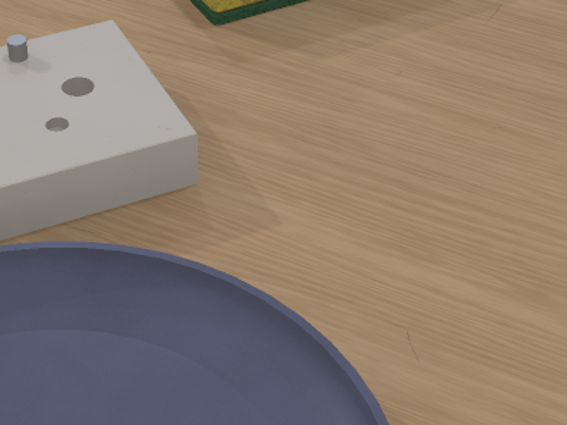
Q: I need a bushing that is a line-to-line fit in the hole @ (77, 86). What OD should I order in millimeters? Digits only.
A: 13
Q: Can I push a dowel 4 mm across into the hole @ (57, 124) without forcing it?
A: yes
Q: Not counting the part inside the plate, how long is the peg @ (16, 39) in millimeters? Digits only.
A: 8
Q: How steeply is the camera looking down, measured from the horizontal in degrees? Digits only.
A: 41
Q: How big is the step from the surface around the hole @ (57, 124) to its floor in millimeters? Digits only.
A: 4
